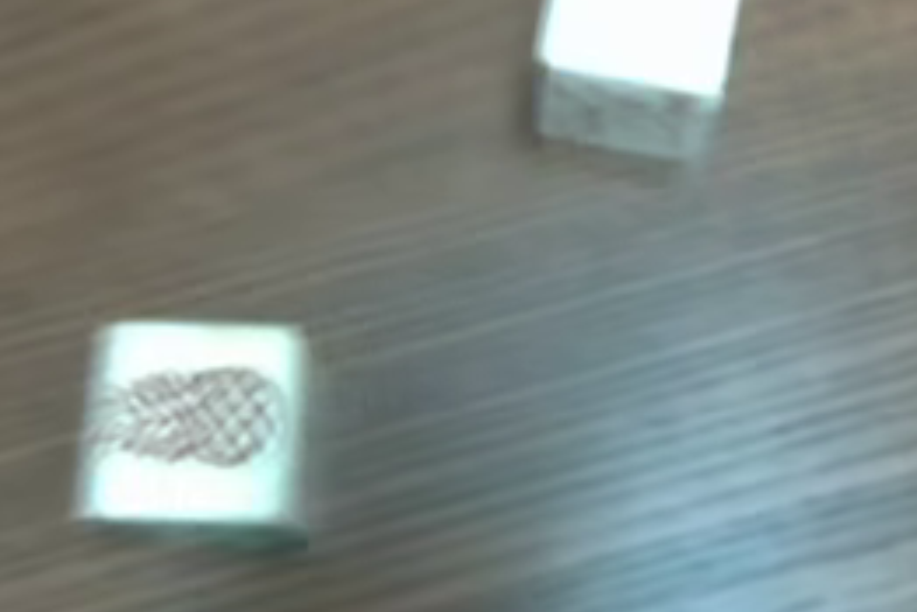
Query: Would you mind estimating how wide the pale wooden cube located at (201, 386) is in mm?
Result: Around 33 millimeters
